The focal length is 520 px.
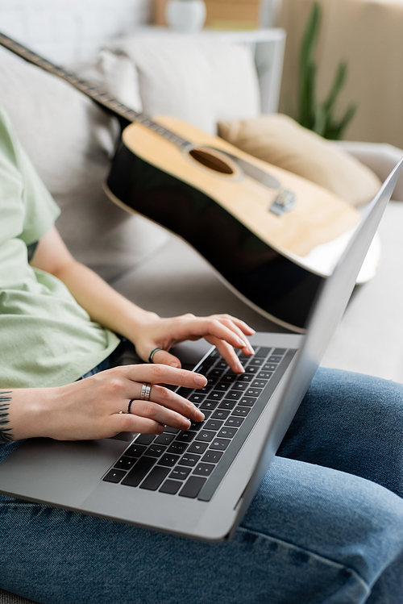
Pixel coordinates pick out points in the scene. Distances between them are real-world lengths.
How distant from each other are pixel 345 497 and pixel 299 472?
0.20 ft

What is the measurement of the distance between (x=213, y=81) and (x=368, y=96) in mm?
1789

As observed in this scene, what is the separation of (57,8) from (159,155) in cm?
113

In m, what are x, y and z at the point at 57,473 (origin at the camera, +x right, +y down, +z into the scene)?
(-0.15, 0.18, 0.55)

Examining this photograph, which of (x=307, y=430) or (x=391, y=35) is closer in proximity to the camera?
(x=307, y=430)

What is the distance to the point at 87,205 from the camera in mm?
1144

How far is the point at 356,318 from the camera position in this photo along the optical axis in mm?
1171

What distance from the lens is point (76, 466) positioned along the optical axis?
22.1 inches

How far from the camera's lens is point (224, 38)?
7.75ft

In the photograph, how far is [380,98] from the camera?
3.15 m

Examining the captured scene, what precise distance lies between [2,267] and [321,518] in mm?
538

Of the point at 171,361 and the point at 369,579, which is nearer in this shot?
the point at 369,579

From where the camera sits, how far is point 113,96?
49.7 inches

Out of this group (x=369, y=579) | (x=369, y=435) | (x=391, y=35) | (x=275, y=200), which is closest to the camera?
(x=369, y=579)

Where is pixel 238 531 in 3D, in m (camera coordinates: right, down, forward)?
(0.04, 0.22, 0.50)

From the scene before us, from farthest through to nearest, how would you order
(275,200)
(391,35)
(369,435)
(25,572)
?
(391,35) → (275,200) → (369,435) → (25,572)

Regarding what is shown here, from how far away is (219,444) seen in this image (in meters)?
0.58

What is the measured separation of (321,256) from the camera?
1055 mm

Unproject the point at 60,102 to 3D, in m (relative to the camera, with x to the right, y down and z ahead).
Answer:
(-0.30, -0.42, 1.10)

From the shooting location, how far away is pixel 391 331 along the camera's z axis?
1135mm

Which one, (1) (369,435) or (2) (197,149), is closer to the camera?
(1) (369,435)

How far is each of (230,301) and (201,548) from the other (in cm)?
68

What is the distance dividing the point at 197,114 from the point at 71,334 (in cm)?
105
